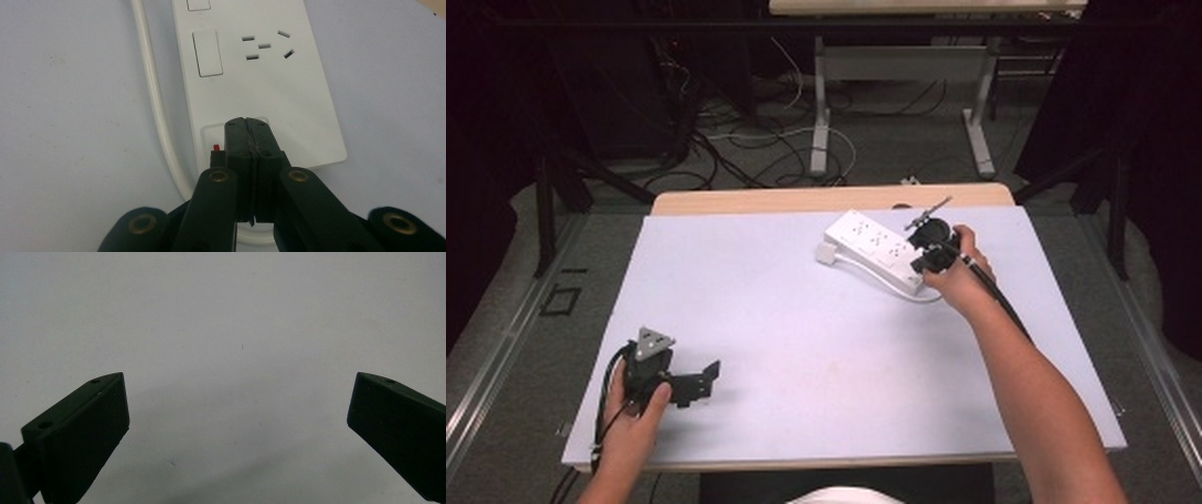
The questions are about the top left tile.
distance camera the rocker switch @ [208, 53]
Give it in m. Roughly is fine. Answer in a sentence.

In this image, the depth of the rocker switch @ [208, 53] is roughly 0.14 meters.

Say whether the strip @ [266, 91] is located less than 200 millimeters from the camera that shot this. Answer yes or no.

Yes.

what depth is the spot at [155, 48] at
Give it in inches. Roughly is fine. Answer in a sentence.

The camera is separated from the spot at [155, 48] by 6 inches.

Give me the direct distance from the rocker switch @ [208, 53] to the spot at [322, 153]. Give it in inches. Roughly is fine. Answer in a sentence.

distance from the rocker switch @ [208, 53] to the spot at [322, 153] is roughly 3 inches

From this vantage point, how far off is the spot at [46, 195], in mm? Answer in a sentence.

The camera is separated from the spot at [46, 195] by 138 millimeters.

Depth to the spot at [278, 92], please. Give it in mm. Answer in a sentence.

The camera is separated from the spot at [278, 92] by 139 millimeters.

